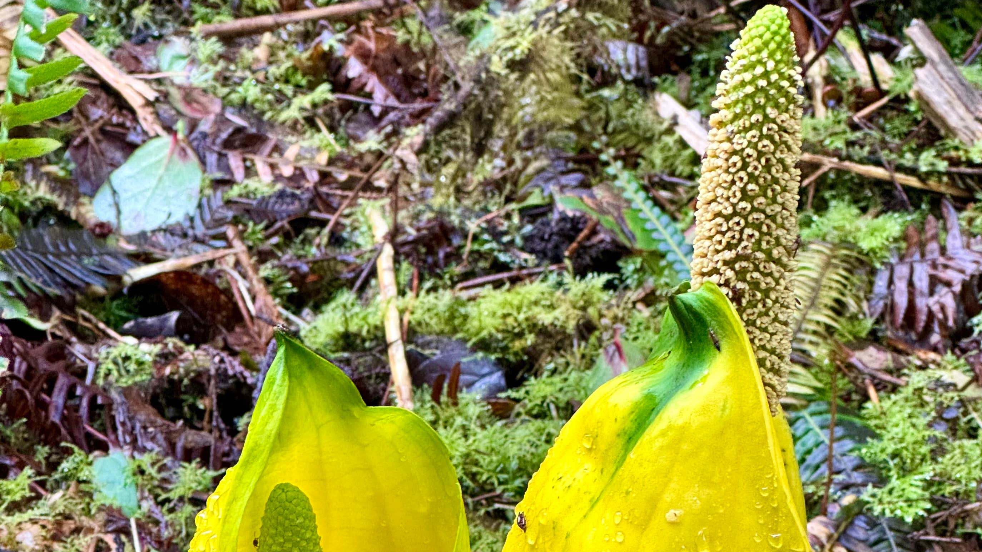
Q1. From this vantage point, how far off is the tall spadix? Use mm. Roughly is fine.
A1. 407

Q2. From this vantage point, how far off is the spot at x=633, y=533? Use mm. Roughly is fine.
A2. 386

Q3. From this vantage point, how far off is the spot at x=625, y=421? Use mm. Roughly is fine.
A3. 395

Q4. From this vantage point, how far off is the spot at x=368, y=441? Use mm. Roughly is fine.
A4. 451

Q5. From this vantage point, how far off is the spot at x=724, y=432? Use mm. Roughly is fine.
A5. 381

